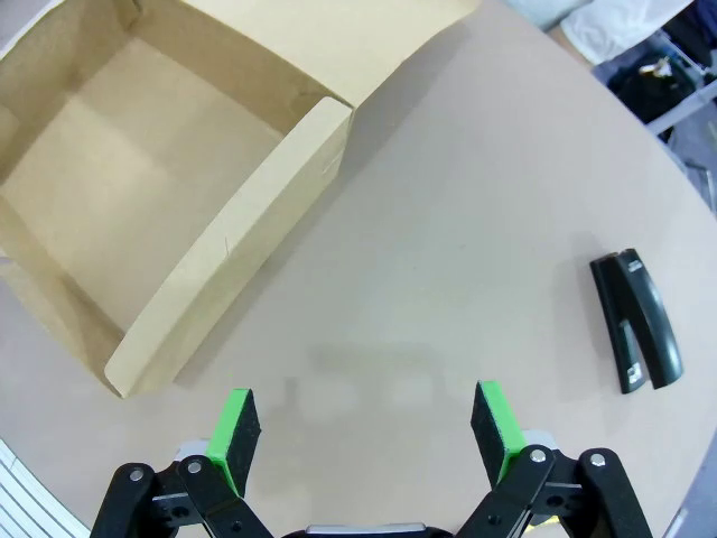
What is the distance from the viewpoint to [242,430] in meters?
0.12

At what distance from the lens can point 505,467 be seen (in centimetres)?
9.6

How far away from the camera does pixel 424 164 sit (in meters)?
0.28

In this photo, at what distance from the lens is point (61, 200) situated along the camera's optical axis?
23.9cm

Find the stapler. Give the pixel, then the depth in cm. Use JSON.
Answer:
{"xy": [638, 322], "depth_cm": 25.7}

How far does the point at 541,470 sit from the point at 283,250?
0.21m

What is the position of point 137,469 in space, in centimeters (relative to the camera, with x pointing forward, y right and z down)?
(8.7, -5.8, 5.0)

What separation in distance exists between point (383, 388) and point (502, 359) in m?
0.09

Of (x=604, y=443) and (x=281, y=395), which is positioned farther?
(x=604, y=443)

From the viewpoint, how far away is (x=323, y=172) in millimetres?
228

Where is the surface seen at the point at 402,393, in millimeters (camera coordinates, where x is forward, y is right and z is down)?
(257, 28, 77)

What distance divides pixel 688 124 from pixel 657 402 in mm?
1701

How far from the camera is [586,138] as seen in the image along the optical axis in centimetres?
31.5

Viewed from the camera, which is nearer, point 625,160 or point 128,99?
point 128,99

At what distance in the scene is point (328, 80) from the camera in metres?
0.19

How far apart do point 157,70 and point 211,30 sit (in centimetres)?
9.5

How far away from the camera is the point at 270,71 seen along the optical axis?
0.21 meters
